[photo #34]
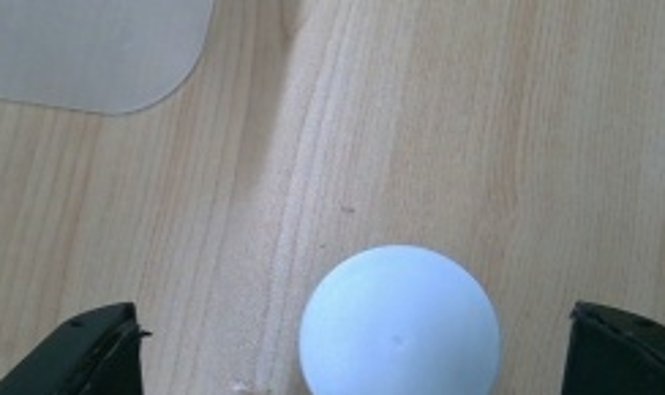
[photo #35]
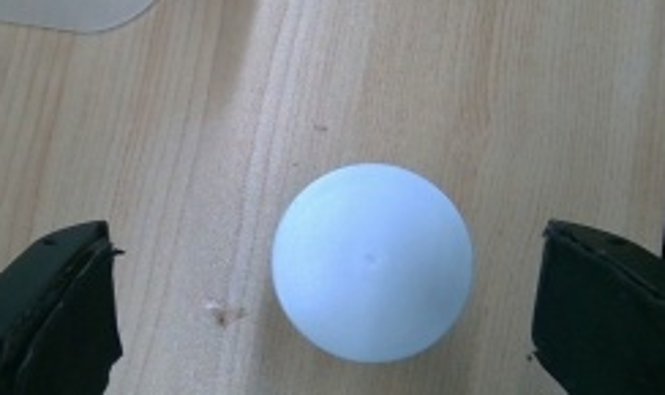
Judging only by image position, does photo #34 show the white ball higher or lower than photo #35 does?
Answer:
lower
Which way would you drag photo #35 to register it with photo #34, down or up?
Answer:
down
